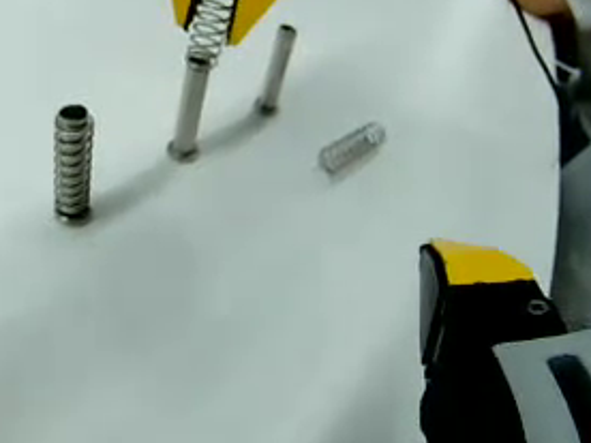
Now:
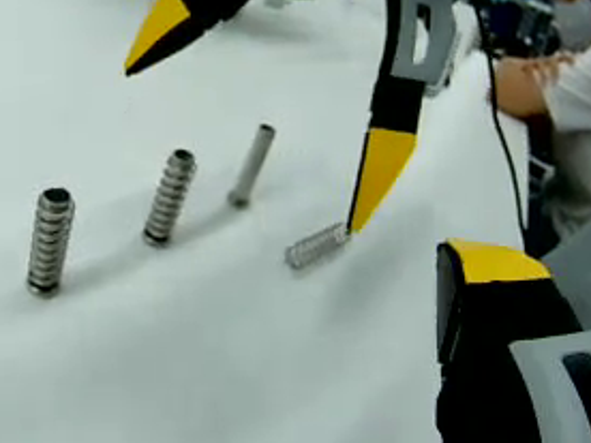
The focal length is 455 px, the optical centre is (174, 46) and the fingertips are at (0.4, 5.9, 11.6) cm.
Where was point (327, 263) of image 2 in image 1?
[363, 165]
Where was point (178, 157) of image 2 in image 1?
[194, 64]
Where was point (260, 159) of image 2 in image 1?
[283, 61]
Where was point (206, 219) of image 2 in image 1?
[233, 129]
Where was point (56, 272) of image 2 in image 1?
[83, 197]
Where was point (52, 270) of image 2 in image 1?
[79, 195]
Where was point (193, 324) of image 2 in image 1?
[228, 238]
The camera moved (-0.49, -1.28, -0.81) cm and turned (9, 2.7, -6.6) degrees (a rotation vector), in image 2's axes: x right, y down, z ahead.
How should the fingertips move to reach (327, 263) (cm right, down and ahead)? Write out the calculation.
Match in image 1: (363, 165)
Lens distortion: too large to triangulate
Estimated depth ~ 24.9 cm
Right of the camera ~ 9.5 cm
Down from the camera ~ 13.5 cm
From the fingertips = (right, down, depth) - fingertips = (9.5, 13.5, 24.9) - (0.4, 5.9, 11.6) = (9.1, 7.6, 13.3) cm
Between the fingers? no
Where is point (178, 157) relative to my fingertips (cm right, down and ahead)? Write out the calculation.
Match in image 1: (194, 64)
Lens distortion: too large to triangulate
Estimated depth ~ 22.7 cm
Right of the camera = (x - centre x) * depth / focal length = (178 - 174) * 22.7 / 455 = 0.2 cm
Down from the camera = (y - centre y) * depth / focal length = (157 - 46) * 22.7 / 455 = 5.5 cm
From the fingertips = (right, down, depth) - fingertips = (0.2, 5.5, 22.7) - (0.4, 5.9, 11.6) = (-0.2, -0.4, 11.1) cm
Between the fingers? no
